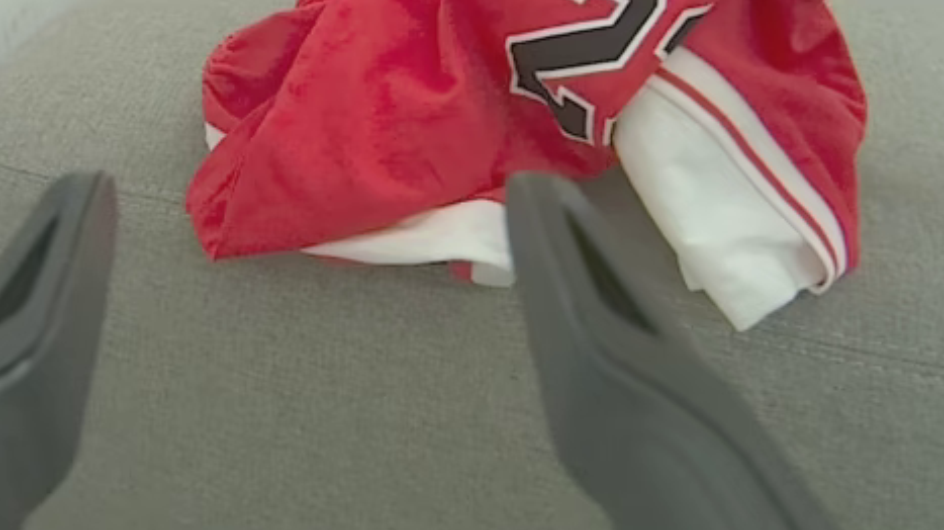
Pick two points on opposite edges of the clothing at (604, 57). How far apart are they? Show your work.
True size: about 23.4 cm
Endpoints: (274, 15), (859, 90)
Size in pixels = sqrt((859 - 274)^2 + (90 - 15)^2) = 590 px
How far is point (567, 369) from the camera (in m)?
0.088
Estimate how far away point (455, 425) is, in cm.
39.5
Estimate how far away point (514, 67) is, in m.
0.367
